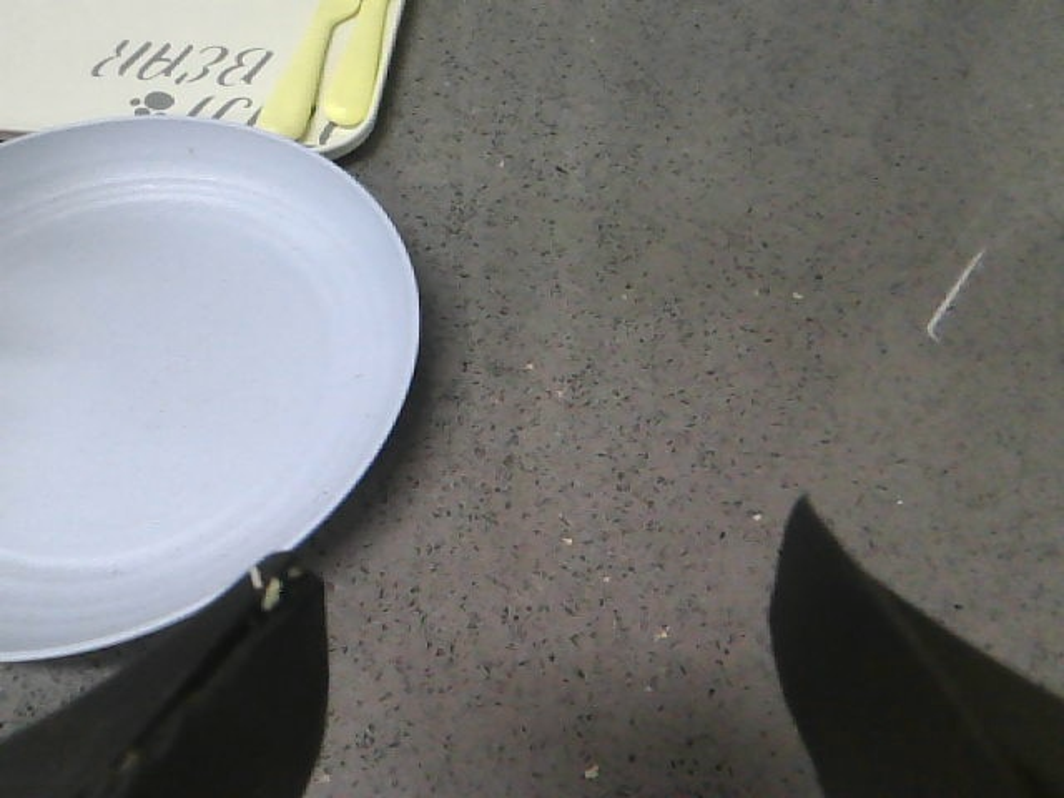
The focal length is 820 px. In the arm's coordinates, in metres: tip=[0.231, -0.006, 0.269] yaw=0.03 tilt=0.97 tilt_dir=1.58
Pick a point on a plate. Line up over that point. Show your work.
Plate: pixel (208, 291)
Spot straight below the gripper: (537, 788)
Offset right in the picture ≈ -0.132 m
Offset up in the picture ≈ 0.184 m
Picture right, in the arm's axes = (cos(yaw), sin(yaw)) = (cos(0.03), sin(0.03)) = (1.000, 0.030)
Picture up, in the arm's axes = (-sin(yaw), cos(yaw)) = (-0.030, 1.000)
Move = offset right × picture right + offset up × picture up = -0.132 × (1.000, 0.030) + 0.184 × (-0.030, 1.000) = (-0.138, 0.180) m
New position = tip + move = (0.231, -0.006) + (-0.138, 0.180) = (0.093, 0.174) m
Distance to move = √((-0.138)² + 0.180²) = 0.227 m
Already lined up (within 0.02 m)? 0.227 ≥ 0.02, so no
